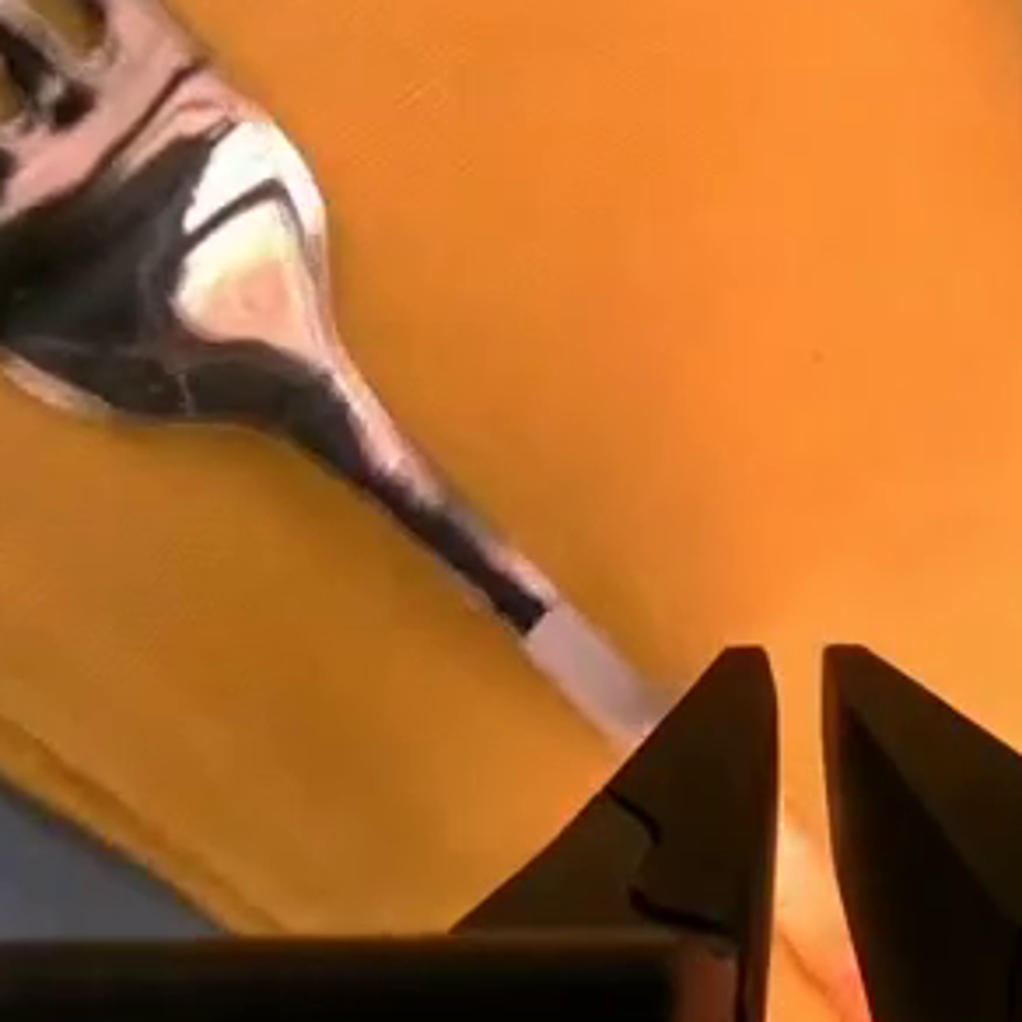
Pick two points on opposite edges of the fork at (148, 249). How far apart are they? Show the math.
True size ≈ 2.7 cm
Opposite edges: (28, 391), (264, 113)
Size in the image = √((264 − 28)² + (391 − 113)²) = 365 px
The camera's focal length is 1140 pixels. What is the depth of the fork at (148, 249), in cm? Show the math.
Depth = focal length × true size ÷ size in the image = 1140 × 2.7 ÷ 365 = 8.4 cm
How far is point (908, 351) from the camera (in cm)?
12.4
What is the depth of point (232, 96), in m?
0.08
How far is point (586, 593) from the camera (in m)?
0.11
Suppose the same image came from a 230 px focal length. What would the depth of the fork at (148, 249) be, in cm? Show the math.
Depth = focal length × true size ÷ size in the image = 230 × 2.7 ÷ 365 = 1.7 cm
